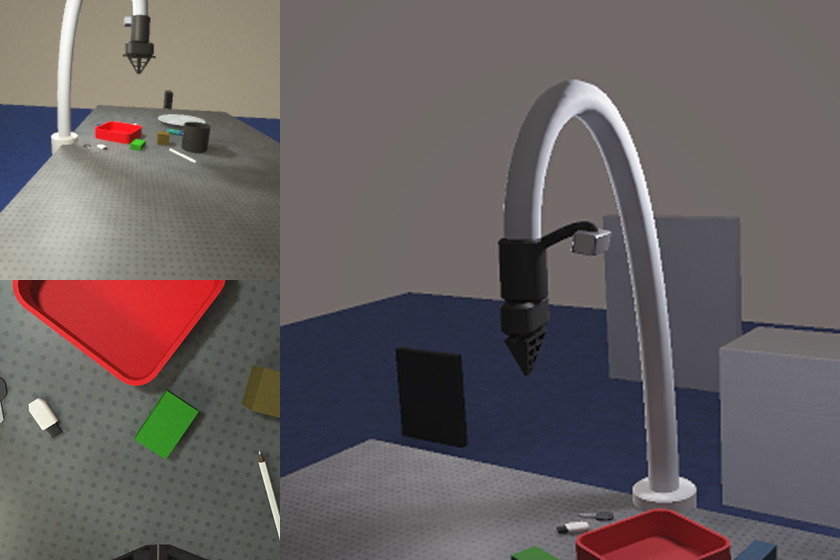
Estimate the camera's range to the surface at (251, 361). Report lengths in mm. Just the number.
382
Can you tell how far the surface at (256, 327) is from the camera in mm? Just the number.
376
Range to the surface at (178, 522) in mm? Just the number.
418
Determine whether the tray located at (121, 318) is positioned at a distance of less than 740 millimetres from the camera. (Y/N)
Y
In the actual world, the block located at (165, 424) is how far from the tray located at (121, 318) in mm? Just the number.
112
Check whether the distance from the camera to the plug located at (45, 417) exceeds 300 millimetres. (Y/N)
Y
